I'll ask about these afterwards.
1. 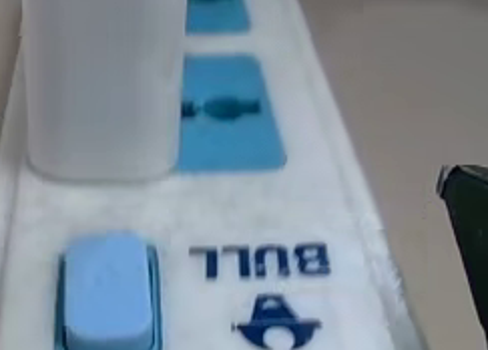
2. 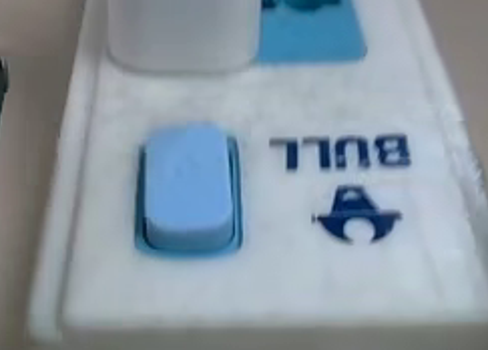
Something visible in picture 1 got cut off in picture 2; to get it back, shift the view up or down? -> up
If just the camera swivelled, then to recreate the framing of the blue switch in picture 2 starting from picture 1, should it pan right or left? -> left
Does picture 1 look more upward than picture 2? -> yes
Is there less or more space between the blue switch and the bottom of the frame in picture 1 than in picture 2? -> less
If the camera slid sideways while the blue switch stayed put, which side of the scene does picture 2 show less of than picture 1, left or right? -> right
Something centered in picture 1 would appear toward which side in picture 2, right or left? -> right
